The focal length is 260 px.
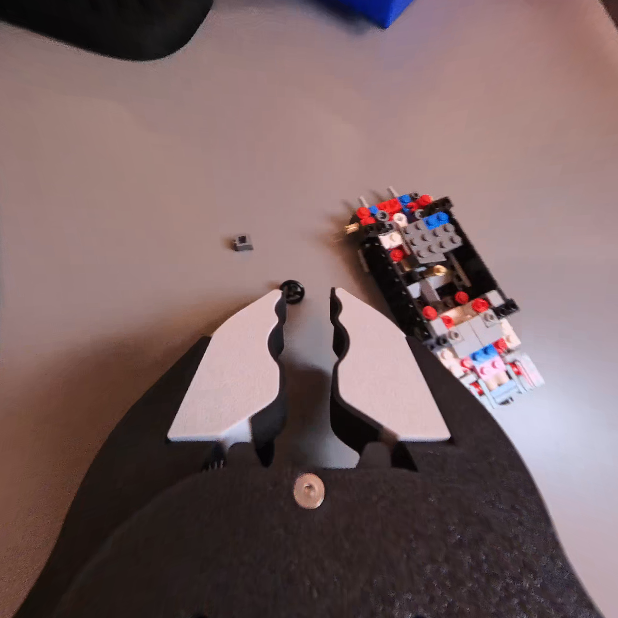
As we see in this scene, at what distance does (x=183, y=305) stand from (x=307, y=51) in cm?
23.3

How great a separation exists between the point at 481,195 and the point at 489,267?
0.059 m

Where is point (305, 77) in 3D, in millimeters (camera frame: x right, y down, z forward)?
(-3, -186, 209)

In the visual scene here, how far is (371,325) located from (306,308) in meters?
0.067

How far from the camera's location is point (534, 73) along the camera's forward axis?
23.3cm

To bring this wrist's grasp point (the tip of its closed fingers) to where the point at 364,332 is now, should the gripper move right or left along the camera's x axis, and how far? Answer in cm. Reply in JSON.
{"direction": "right", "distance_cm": 2.1}

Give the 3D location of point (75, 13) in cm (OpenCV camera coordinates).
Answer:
(-16.5, -20.8, 18.3)

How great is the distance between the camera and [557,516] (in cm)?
14.5

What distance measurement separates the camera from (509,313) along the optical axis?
0.147 m

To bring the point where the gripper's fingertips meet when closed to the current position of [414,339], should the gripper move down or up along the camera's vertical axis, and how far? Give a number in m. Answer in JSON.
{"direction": "down", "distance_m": 0.019}

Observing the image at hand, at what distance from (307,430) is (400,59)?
304 mm

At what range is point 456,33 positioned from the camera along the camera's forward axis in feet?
0.778

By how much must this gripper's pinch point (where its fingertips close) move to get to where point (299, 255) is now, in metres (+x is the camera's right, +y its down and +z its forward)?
(-0.006, -0.027, 0.026)

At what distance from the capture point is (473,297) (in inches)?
6.28

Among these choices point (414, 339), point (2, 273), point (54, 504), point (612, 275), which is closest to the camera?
point (414, 339)

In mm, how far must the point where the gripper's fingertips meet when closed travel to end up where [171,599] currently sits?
119

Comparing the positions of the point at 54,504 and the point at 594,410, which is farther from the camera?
the point at 594,410

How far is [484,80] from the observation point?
8.87 inches

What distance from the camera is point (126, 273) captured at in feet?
0.517

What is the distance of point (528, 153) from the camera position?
209 millimetres

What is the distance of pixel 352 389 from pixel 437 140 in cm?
22.1

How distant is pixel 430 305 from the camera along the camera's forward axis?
0.526 ft

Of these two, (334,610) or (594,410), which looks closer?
(334,610)

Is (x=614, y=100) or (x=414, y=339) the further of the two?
(x=614, y=100)

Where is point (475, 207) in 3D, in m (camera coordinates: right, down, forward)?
(0.123, -0.075, 0.192)

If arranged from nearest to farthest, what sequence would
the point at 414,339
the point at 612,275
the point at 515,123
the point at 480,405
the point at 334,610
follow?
the point at 334,610 → the point at 480,405 → the point at 414,339 → the point at 612,275 → the point at 515,123

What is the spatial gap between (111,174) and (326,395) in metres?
0.200
